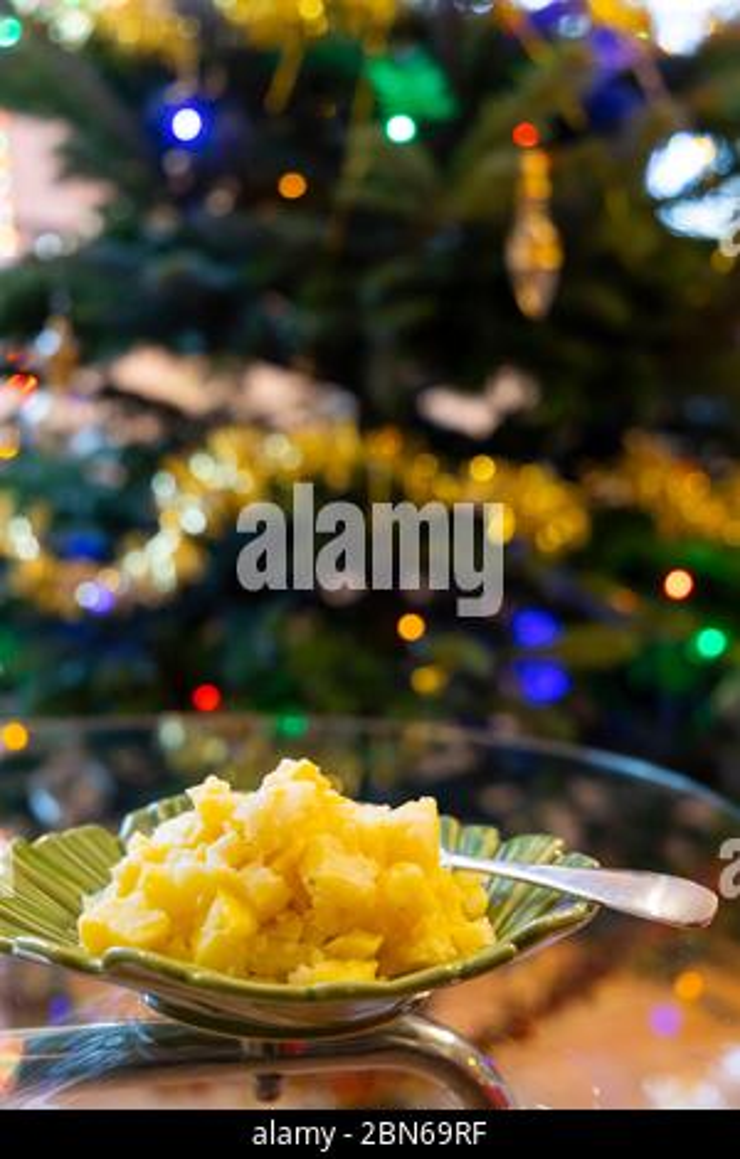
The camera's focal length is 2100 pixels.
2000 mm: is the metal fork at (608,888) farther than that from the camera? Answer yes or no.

No.

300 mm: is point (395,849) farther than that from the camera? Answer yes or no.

Yes.

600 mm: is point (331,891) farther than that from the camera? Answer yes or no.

Yes.

